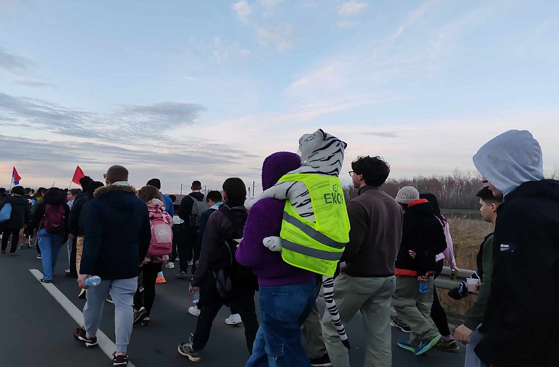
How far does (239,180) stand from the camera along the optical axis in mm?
4242

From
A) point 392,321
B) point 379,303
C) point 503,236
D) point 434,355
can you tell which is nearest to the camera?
point 503,236

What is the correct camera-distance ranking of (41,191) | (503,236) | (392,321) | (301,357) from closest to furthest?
(503,236)
(301,357)
(392,321)
(41,191)

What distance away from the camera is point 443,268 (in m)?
5.73

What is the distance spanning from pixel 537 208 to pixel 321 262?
132 centimetres

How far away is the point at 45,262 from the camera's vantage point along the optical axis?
25.7 feet

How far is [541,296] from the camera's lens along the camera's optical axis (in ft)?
5.03

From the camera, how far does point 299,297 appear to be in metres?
2.67

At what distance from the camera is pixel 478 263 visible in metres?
2.93

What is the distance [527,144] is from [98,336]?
15.9ft

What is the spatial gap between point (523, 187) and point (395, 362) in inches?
124

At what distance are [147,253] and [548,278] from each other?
4.54 metres

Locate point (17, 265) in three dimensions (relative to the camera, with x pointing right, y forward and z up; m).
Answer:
(-6.38, 9.52, -2.00)

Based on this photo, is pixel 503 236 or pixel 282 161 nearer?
pixel 503 236

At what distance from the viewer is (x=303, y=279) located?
2.70 m

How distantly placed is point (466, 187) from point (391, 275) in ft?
198

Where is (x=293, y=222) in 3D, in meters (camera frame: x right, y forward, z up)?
(0.09, 2.56, -0.26)

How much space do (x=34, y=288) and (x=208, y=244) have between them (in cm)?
520

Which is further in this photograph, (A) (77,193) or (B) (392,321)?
(A) (77,193)

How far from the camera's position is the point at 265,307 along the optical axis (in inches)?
104

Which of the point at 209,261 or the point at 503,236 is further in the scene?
the point at 209,261

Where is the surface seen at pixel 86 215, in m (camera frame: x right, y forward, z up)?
(-1.89, 3.83, -0.31)

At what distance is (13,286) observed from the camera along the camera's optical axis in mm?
7277
